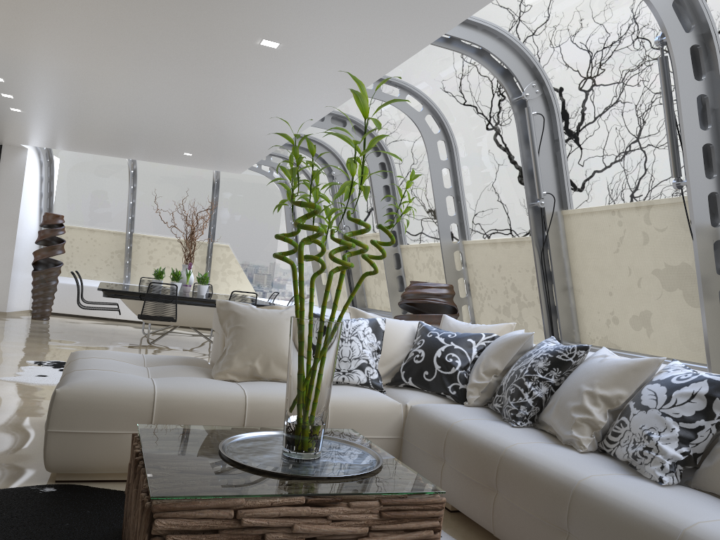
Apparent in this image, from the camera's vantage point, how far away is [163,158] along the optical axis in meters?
10.3

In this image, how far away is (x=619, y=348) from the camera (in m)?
4.83

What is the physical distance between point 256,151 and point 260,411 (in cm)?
621

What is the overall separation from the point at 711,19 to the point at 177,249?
10.4 meters

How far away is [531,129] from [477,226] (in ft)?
5.30

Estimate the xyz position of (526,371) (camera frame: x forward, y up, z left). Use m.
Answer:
(3.22, -0.52, -0.86)

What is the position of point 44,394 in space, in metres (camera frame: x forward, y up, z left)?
(4.85, -0.97, 2.45)

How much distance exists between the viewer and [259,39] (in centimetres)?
477

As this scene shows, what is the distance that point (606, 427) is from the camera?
271 cm

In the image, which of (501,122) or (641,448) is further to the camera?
(501,122)

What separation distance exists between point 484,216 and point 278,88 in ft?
7.83

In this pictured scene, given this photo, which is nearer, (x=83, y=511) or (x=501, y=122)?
(x=83, y=511)

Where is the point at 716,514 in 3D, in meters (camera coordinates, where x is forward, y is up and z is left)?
(2.00, -0.78, -1.15)

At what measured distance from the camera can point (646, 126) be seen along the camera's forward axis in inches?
170

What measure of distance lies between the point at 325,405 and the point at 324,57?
3454 mm

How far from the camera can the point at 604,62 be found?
4.50m

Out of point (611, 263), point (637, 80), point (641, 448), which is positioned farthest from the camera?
point (611, 263)

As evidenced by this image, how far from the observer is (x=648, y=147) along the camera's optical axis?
4335mm

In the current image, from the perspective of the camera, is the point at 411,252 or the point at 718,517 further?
the point at 411,252

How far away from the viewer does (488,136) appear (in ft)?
19.8

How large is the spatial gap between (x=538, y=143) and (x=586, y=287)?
48.6 inches

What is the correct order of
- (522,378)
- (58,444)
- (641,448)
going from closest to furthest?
(641,448) → (58,444) → (522,378)

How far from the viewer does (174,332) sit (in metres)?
11.1
